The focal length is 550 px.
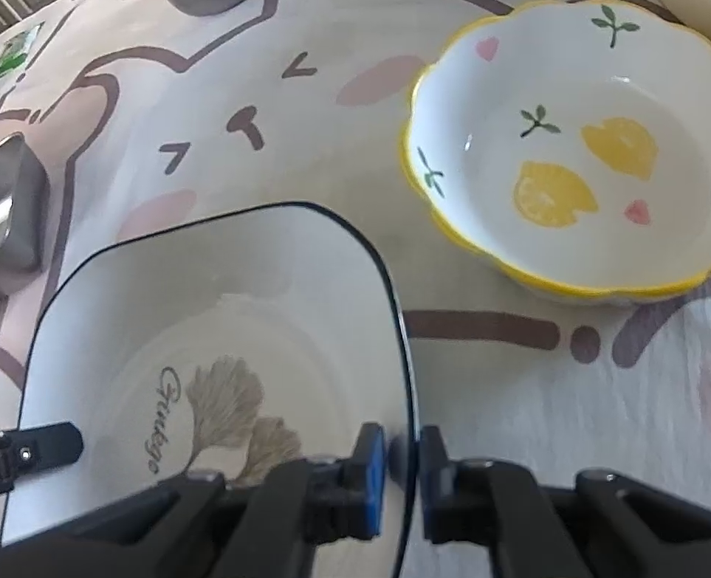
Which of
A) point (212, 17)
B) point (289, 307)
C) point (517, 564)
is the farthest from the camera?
point (212, 17)

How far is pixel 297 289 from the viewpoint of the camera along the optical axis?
6.76 inches

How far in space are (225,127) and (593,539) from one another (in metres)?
0.28

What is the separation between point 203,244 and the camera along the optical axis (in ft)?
0.61

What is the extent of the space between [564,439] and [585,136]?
125 millimetres

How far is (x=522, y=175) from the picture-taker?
0.21m

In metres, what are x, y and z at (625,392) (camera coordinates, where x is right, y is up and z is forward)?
(0.099, -0.038, 0.183)

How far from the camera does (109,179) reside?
311 mm

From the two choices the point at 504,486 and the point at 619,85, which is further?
the point at 619,85

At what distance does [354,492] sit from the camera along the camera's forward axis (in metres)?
0.09

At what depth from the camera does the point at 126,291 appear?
0.19 metres

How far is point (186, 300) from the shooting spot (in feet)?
0.63

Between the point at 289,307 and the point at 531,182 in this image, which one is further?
the point at 531,182

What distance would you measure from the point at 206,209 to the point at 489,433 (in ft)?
0.58

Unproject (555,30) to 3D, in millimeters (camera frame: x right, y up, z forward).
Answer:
(86, 116, 213)

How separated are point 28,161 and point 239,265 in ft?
0.71

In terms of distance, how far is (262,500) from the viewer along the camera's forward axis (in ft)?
0.26

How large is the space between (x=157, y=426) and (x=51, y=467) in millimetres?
47

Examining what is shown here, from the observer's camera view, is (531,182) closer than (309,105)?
Yes

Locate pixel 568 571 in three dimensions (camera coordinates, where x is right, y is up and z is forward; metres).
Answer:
(0.025, -0.035, 0.057)

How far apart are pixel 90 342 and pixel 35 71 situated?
372mm

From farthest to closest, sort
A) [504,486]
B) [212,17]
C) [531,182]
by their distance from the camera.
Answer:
[212,17]
[531,182]
[504,486]

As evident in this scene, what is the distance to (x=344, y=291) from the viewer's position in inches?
6.26
